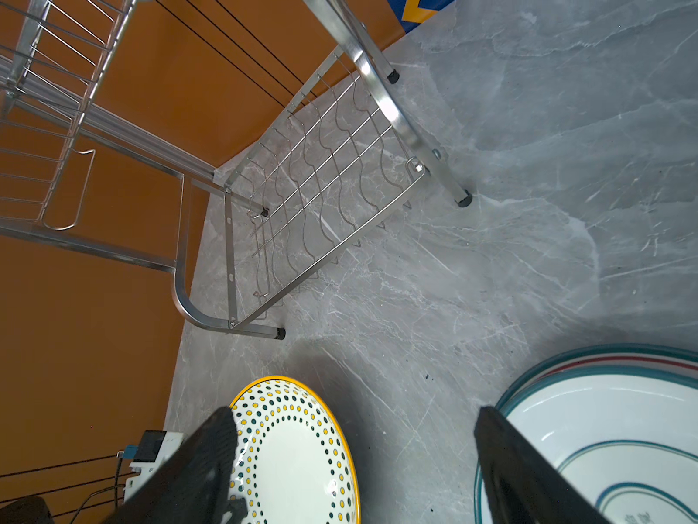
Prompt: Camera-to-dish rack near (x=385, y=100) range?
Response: 8.5 in

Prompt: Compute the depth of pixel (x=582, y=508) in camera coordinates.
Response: 2.3 in

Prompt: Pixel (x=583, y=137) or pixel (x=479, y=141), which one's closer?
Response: pixel (x=583, y=137)

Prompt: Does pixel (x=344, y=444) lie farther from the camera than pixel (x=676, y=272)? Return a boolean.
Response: true

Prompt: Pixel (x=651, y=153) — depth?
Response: 8.5 in

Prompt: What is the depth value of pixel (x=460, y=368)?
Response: 10.6 in

